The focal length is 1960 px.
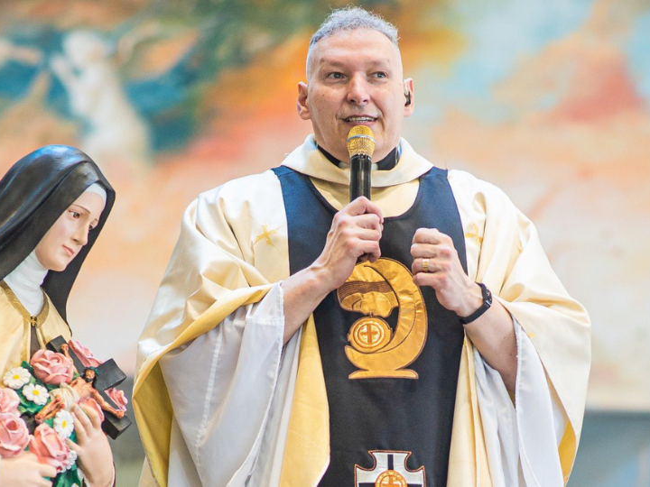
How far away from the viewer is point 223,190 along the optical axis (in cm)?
720

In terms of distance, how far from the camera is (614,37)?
12140 millimetres

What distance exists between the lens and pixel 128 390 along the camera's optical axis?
10719mm

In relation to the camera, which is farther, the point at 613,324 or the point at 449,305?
the point at 613,324

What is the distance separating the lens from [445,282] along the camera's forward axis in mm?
5988

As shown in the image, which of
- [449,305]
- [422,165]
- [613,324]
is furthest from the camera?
[613,324]

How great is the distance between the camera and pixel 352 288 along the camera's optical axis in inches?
259

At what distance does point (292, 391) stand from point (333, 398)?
134 millimetres

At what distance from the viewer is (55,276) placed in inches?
264

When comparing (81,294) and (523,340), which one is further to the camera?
(81,294)

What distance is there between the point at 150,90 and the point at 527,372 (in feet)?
21.5

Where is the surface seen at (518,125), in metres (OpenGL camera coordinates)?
(1.19, 0.72, -12.02)

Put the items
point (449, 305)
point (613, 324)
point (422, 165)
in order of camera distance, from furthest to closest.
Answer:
point (613, 324), point (422, 165), point (449, 305)

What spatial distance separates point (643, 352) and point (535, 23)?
235cm

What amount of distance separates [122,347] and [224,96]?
6.18 ft

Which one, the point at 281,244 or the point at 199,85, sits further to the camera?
the point at 199,85

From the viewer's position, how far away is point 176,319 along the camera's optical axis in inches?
255

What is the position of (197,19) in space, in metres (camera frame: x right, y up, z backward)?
(-0.82, 1.44, -12.56)

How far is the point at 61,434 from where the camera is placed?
5.96 m

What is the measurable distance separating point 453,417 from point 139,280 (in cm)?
565

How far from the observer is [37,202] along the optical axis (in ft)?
20.8

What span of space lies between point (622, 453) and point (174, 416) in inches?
179

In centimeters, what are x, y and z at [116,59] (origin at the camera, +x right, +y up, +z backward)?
(-133, 117, -1250)
